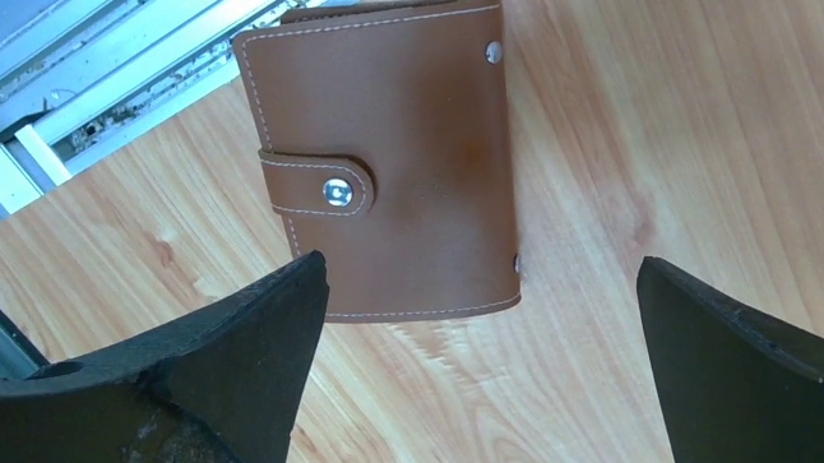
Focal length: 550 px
(1) If the gripper swept sideways toward the metal snap stud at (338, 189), which of its sides, right or left, would the gripper reach first, as seen from the camera?
Solution: right
(2) Which of the gripper's sides, left or right, faces away from the metal snap stud from the wrist camera's view?
Solution: right
